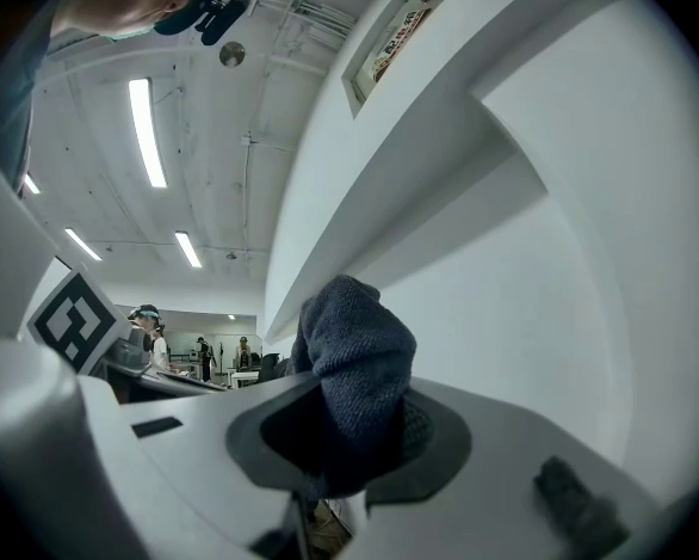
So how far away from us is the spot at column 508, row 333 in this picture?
Roughly 22.1 centimeters.
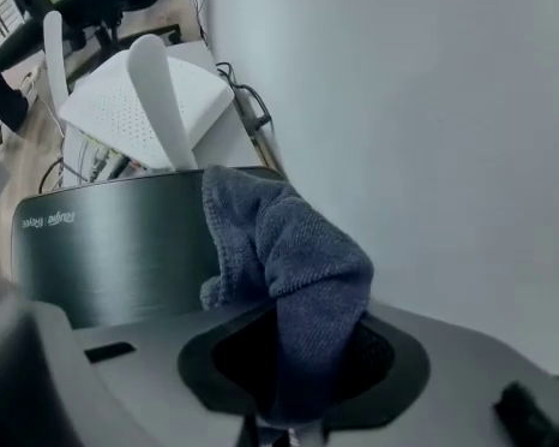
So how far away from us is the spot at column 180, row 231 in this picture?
Roughly 11.1 centimeters.
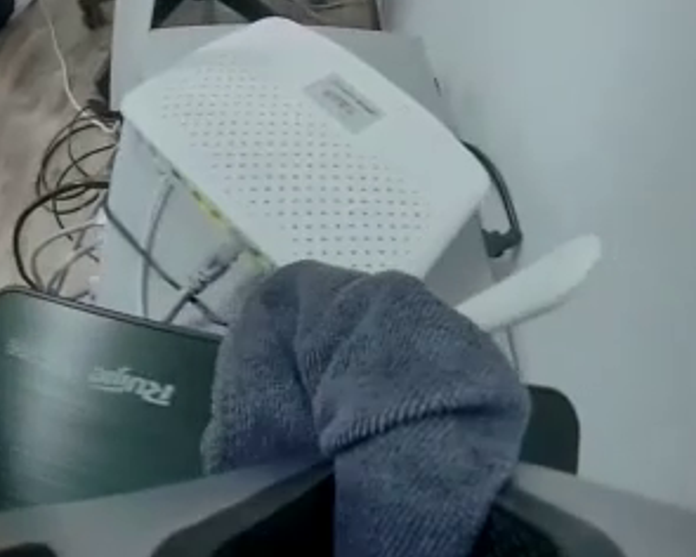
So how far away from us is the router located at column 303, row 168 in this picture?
Roughly 15.8 centimeters.
